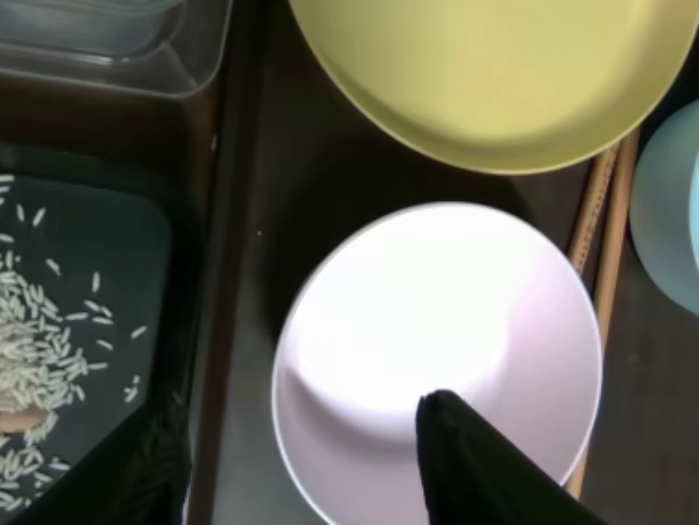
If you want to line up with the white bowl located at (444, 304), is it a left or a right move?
Right
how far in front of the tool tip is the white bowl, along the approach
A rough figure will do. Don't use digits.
Thirteen centimetres
